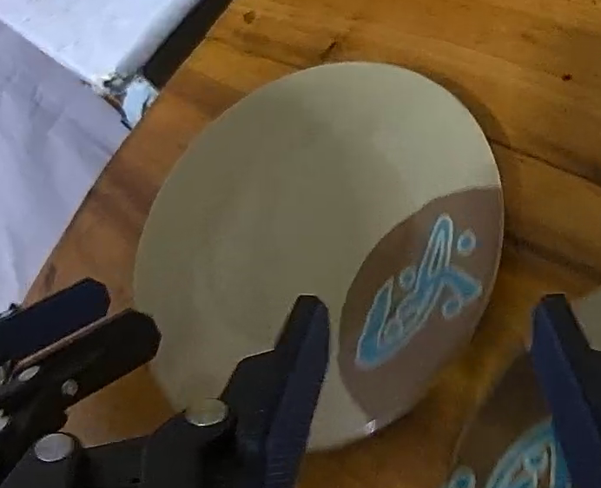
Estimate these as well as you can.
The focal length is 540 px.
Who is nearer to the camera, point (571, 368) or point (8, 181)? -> point (571, 368)
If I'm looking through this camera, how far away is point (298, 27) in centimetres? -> 26.5 centimeters
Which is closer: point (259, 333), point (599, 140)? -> point (599, 140)
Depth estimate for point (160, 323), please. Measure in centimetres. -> 20.9 centimeters
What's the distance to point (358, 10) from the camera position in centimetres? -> 24.9 centimeters
